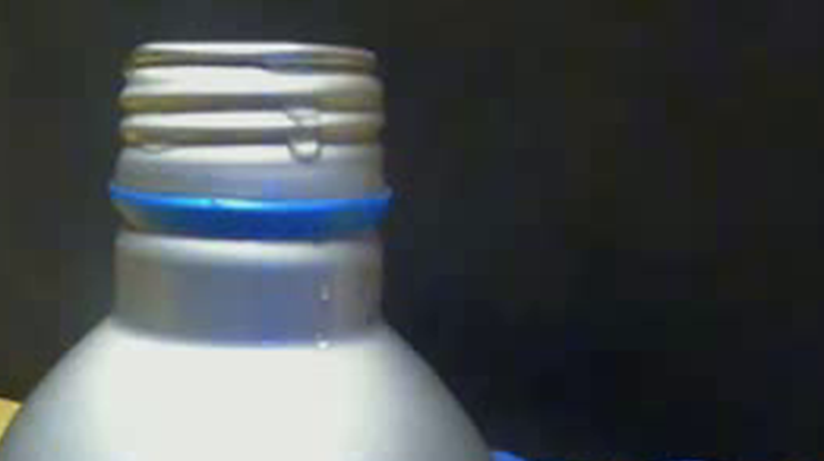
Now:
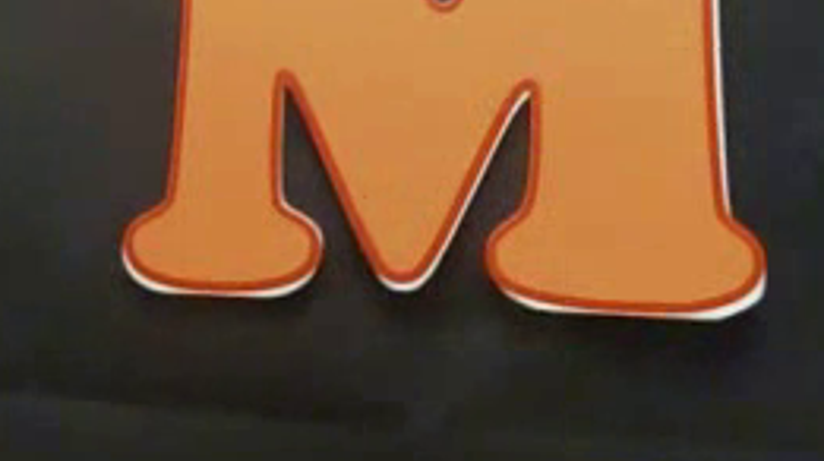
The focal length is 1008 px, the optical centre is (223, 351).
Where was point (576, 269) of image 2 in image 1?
out of view
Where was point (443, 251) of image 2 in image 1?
out of view
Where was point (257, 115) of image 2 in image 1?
out of view
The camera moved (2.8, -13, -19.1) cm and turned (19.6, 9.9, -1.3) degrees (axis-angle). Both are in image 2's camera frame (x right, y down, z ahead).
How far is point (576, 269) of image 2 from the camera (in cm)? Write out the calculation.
Match in image 1: out of view, so can't triangulate
Estimated depth ≈ 45.3 cm
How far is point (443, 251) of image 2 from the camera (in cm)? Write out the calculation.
Match in image 1: out of view, so can't triangulate
Estimated depth ≈ 47.1 cm
